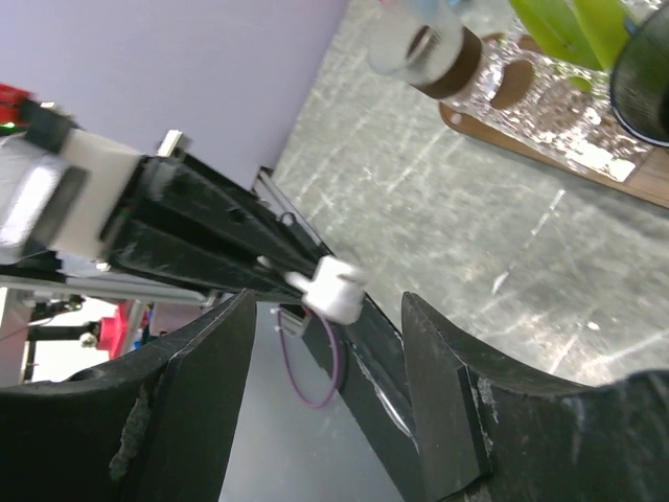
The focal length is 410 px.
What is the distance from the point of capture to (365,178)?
56.4 centimetres

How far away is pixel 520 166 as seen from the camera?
0.387m

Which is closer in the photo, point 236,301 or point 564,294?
point 236,301

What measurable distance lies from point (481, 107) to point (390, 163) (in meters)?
0.228

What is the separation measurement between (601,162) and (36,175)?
30.8 centimetres

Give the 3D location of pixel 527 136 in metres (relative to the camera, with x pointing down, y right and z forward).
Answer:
(-0.075, 0.123, 0.272)

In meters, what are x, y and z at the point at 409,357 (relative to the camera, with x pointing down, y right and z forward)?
(0.034, 0.021, 0.130)

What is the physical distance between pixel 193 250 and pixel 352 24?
584 mm

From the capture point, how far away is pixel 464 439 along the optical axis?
71 mm

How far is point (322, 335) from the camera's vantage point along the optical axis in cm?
56.5

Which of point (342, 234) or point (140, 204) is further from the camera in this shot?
point (342, 234)

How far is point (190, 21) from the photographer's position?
62.8 centimetres

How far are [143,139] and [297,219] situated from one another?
293 millimetres

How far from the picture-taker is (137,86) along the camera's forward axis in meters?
0.642

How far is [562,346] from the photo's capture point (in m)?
0.329

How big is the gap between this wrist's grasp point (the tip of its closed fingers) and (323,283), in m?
0.014

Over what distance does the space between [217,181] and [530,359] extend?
28.8 centimetres

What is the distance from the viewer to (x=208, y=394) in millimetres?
96

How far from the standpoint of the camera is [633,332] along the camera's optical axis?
0.293m

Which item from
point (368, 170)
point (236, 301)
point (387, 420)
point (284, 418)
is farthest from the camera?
point (284, 418)

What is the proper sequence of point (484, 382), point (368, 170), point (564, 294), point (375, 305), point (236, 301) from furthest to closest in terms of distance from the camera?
1. point (368, 170)
2. point (375, 305)
3. point (564, 294)
4. point (236, 301)
5. point (484, 382)

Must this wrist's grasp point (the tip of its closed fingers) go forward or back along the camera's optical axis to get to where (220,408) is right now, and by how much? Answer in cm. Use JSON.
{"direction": "back", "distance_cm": 4.5}

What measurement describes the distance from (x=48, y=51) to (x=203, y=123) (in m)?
0.230

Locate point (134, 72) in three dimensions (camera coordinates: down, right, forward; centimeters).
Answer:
(-27.2, -32.2, 63.1)

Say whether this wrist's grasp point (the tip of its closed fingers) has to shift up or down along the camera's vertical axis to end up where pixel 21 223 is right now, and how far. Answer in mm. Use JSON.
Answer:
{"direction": "up", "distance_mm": 28}

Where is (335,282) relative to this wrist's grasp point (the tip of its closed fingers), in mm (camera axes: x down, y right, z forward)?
(-6, 3, 7)
